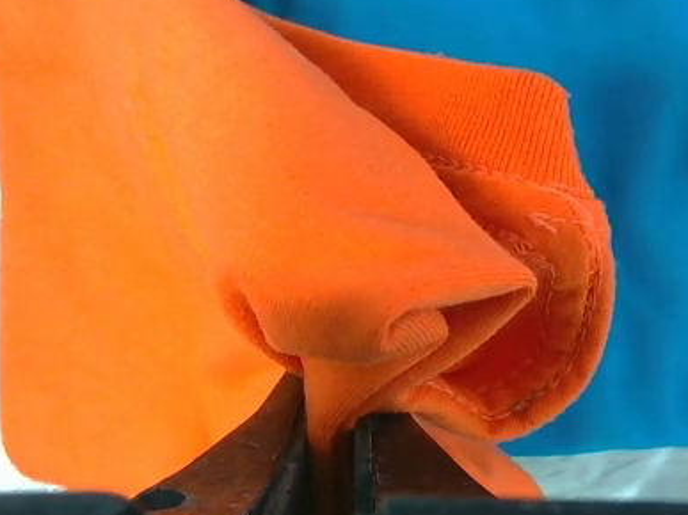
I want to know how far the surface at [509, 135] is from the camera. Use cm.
The camera is 12.3 cm from the surface at [509, 135].

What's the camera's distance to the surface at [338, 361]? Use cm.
Looks like 10.6 cm.

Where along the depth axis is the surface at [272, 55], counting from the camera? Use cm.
The camera is 12.4 cm from the surface at [272, 55].

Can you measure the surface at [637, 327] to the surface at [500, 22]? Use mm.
The distance is about 123 mm.

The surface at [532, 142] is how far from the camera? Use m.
I'd say 0.122 m.

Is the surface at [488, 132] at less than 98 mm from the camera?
No

